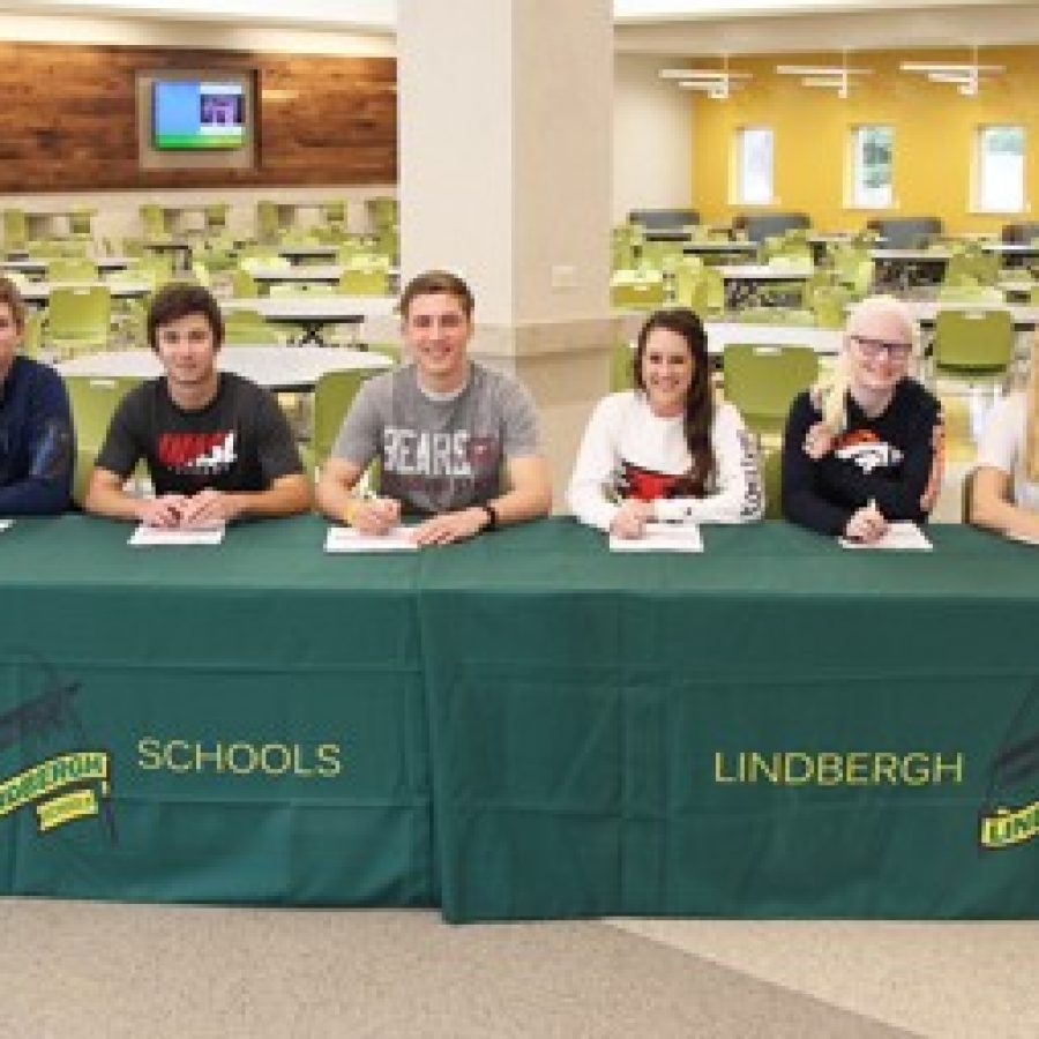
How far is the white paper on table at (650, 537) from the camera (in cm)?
400.4
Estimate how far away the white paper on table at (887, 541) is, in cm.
402.3
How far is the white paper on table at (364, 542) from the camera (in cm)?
403.1
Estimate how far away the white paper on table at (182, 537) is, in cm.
410.5
